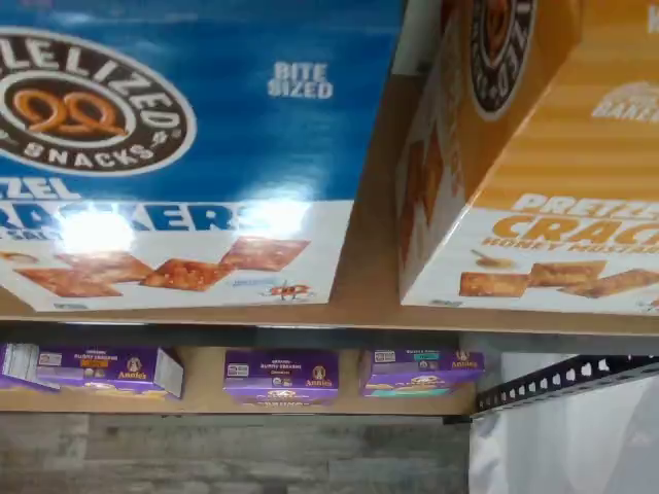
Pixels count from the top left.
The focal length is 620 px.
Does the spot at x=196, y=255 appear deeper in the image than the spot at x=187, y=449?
no

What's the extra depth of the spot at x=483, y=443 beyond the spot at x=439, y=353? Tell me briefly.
Estimated 0.176 m.

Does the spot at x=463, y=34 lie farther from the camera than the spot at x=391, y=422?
no

